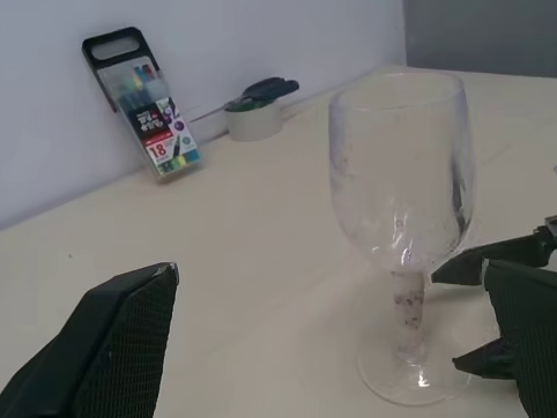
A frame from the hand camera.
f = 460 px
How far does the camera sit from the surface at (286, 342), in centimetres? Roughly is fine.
about 33 cm

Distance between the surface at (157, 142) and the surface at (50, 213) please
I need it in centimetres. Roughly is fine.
about 17 cm

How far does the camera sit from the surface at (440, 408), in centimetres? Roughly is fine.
about 26 cm

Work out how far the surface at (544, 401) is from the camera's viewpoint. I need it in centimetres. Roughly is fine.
about 8 cm

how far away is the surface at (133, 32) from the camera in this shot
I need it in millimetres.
about 636 mm

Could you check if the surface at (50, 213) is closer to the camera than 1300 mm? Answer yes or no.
yes

